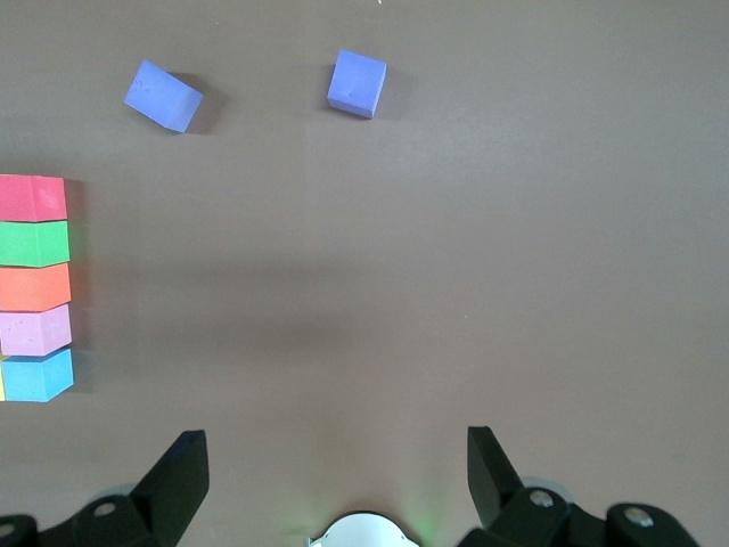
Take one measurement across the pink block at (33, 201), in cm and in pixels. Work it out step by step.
Actual size ≈ 6.0 cm
Opposite edges: (33, 176), (33, 221)
Apparent size = 221 - 176 = 45 px
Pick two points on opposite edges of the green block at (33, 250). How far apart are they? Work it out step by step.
Actual size ≈ 6.0 cm
Opposite edges: (33, 223), (34, 267)
Apparent size = sqrt((34 - 33)^2 + (267 - 223)^2) = 44 px
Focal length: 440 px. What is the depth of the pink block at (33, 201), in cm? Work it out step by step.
Depth = focal length * actual size / apparent size = 440 * 6.0 / 45 = 58.7 cm
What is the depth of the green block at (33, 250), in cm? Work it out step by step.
Depth = focal length * actual size / apparent size = 440 * 6.0 / 44 = 60.0 cm
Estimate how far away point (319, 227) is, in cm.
63.8
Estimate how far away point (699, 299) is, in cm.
64.7
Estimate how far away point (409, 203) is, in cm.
62.9
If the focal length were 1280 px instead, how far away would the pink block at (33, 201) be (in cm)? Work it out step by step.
Depth = focal length * actual size / apparent size = 1280 * 6.0 / 45 = 170.7 cm
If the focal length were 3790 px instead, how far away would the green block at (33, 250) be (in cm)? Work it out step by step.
Depth = focal length * actual size / apparent size = 3790 * 6.0 / 44 = 516.8 cm
